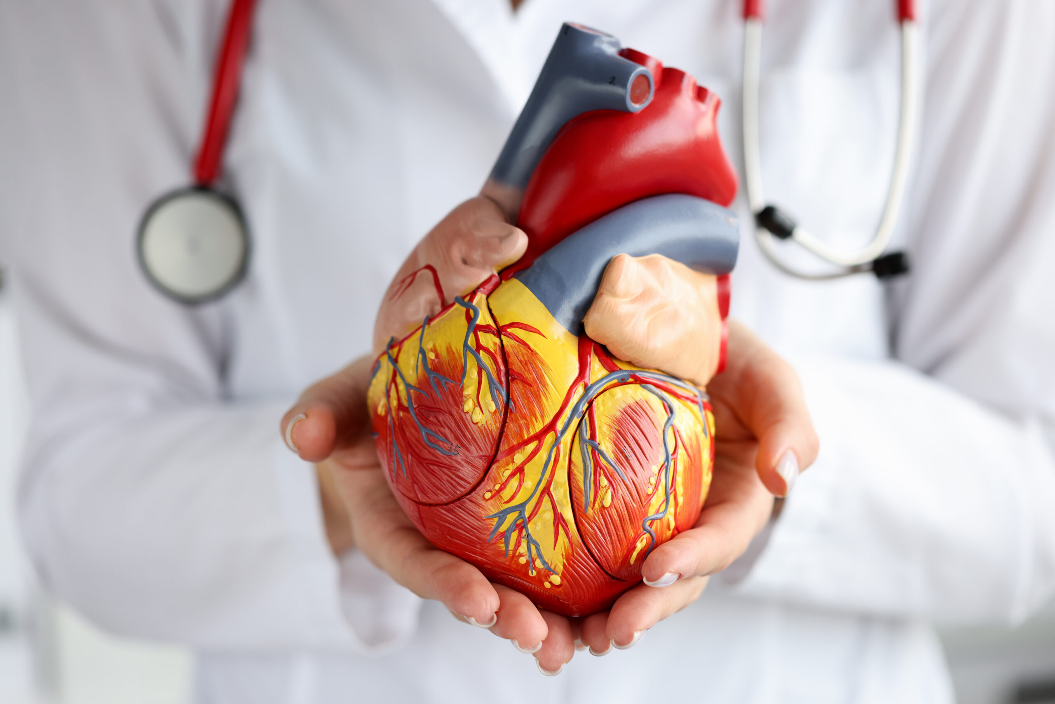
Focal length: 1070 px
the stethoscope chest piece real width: 5 centimeters.
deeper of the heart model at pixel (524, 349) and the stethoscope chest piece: The stethoscope chest piece.
